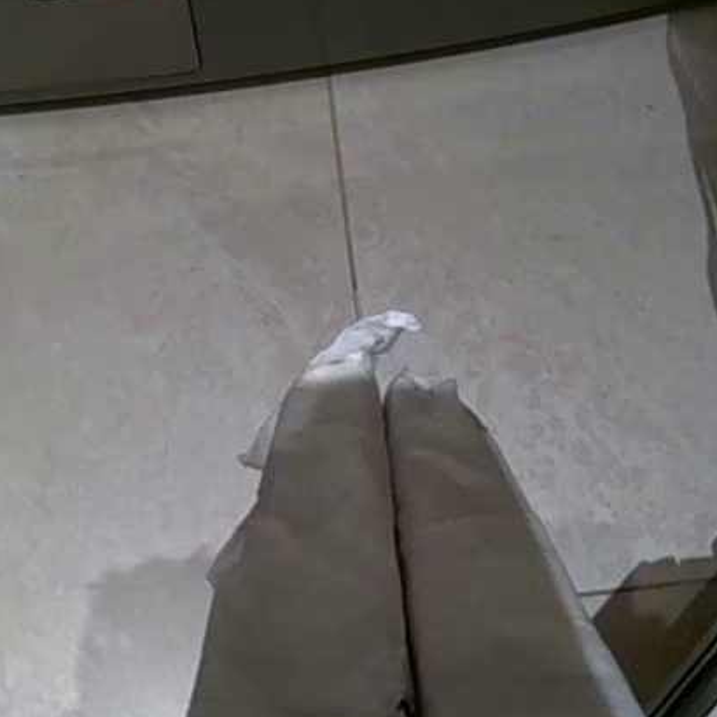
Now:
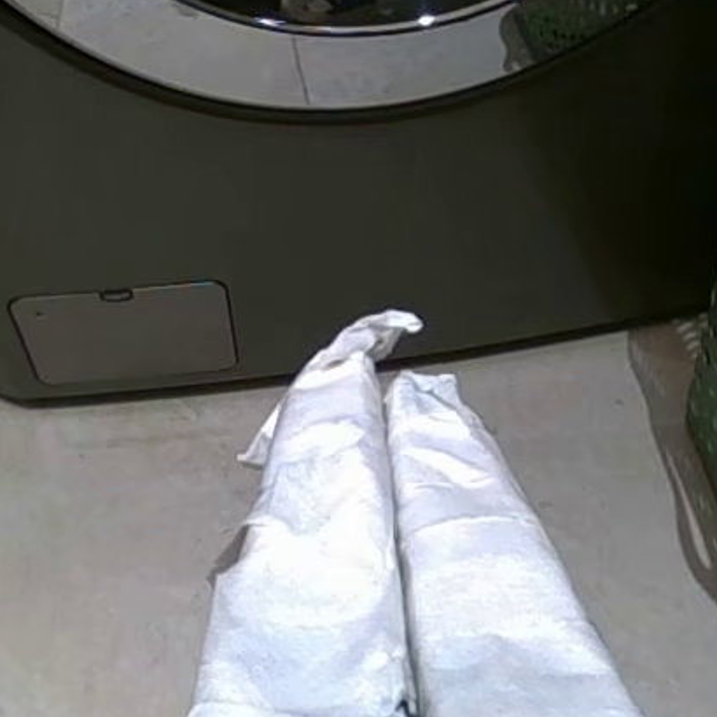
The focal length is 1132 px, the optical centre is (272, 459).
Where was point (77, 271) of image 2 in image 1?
out of view
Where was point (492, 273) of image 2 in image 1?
out of view
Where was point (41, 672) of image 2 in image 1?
out of view
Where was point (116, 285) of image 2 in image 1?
out of view
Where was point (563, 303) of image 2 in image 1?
out of view
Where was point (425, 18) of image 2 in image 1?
out of view
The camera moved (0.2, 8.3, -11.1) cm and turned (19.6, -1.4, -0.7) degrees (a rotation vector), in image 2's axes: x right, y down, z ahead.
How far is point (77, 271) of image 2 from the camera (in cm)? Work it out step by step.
In image 1: out of view, so can't triangulate
Estimated depth ≈ 83.1 cm
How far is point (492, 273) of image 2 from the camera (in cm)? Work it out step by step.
In image 1: out of view, so can't triangulate
Estimated depth ≈ 88.8 cm
